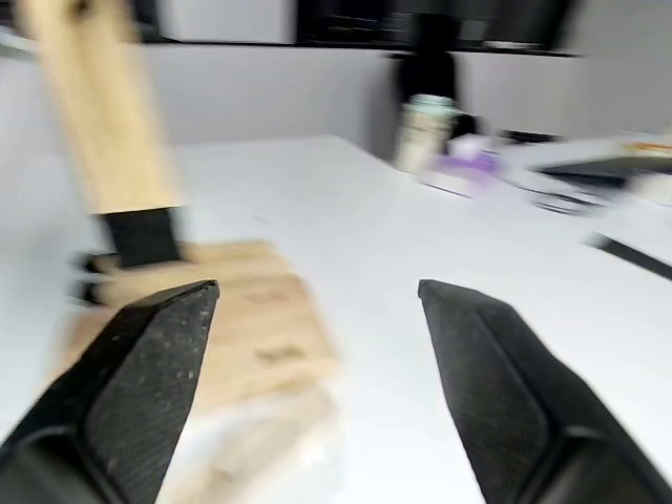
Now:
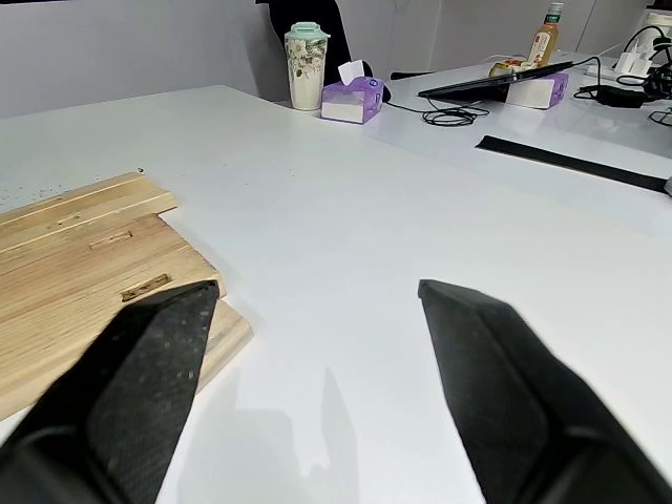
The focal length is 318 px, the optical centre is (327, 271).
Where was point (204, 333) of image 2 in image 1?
on the gripper
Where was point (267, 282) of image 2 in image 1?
[366, 368]
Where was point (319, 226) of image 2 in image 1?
[418, 313]
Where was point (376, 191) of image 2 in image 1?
[478, 283]
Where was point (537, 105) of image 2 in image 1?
[664, 201]
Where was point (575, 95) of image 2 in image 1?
out of view
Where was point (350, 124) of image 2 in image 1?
[457, 196]
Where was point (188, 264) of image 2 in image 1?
[303, 337]
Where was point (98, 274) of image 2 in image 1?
[231, 330]
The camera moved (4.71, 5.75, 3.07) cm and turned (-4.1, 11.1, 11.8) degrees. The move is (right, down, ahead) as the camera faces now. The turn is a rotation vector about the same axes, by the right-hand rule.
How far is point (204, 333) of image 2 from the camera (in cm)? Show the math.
Match in image 1: it moves with the camera, so can't triangulate
Depth by eye: about 9.2 cm
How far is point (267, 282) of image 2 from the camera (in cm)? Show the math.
Match in image 1: (366, 368)
Lens distortion: small
Corrected for the turn = (366, 368) rotated by (4.1, -11.1, -11.8) degrees = (321, 339)
Parallax in y = 339 - 282 = 57 px
Pixels from centre = 339 - 271 = 68 px
Depth = (focal length * move down - pixels from centre * move ahead) / parallax = (318 * 5.75 - 68 * 3.07) / 57 = (1828.5 - 208.76) / 57 = 1619.74 / 57 = 28.4 cm
